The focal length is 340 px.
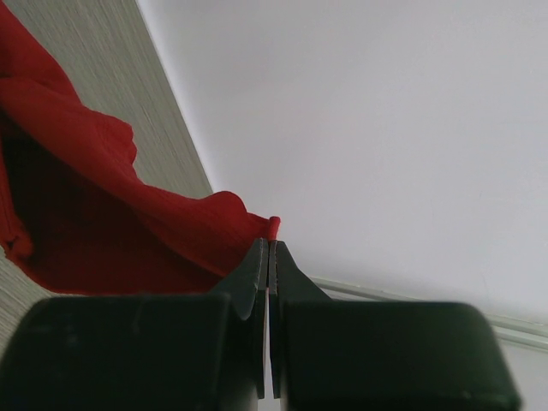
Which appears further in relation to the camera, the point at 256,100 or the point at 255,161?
the point at 255,161

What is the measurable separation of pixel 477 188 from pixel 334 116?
19.1cm

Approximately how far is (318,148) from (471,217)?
8.48 inches

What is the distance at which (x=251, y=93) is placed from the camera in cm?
43.0

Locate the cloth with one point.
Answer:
(112,231)

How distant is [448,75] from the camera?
32.9 cm

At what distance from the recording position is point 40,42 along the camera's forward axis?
30.3cm

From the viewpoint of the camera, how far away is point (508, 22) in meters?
0.28

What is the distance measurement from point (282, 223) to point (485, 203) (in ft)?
1.00

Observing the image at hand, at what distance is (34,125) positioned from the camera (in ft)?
0.61

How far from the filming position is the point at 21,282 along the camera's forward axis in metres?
0.31

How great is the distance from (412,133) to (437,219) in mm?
137

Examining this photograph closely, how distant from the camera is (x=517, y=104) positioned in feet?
1.06

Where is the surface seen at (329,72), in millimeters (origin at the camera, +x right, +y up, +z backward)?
(60, 148, -373)

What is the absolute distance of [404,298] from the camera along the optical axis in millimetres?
578

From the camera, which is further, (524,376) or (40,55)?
(524,376)

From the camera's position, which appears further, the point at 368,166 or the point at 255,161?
the point at 255,161

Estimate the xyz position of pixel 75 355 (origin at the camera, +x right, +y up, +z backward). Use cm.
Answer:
(-1.9, -1.4, -3.1)
